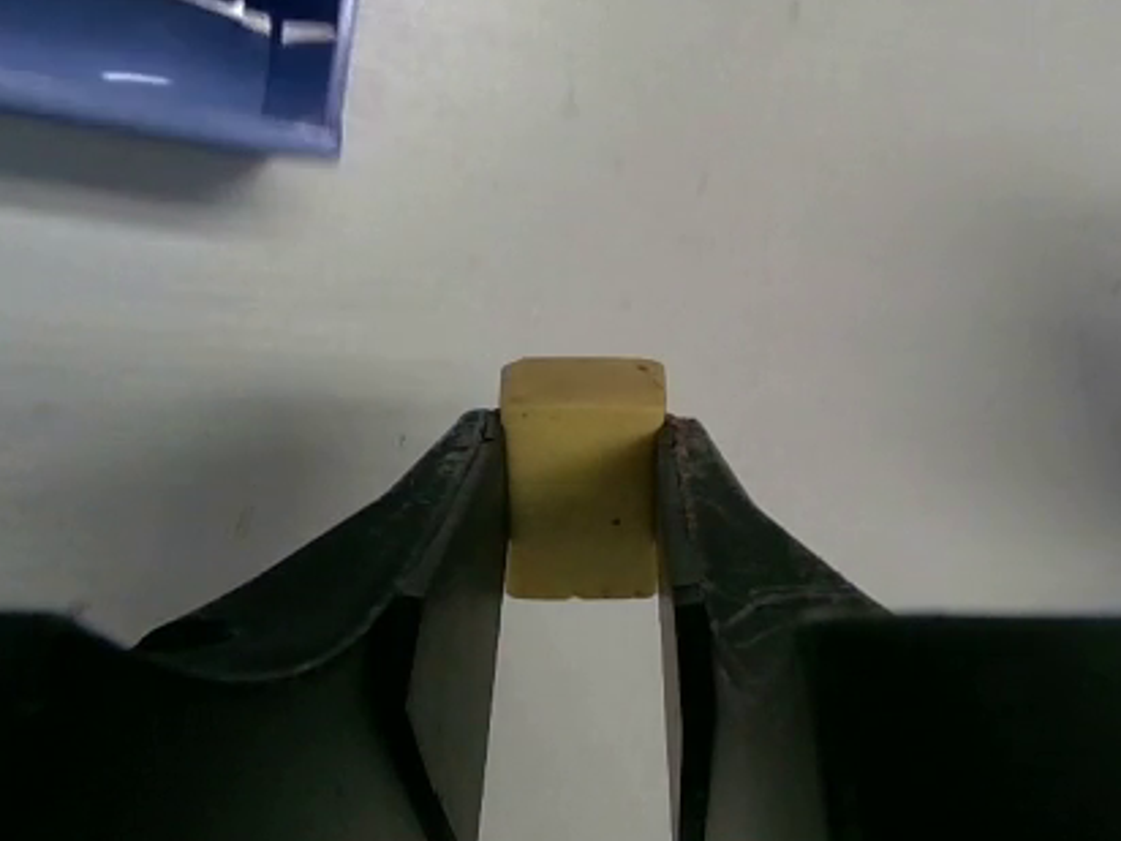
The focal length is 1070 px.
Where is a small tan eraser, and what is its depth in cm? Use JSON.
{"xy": [583, 420], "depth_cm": 13.8}
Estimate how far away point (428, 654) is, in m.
0.089
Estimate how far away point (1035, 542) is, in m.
0.347
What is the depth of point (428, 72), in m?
0.243
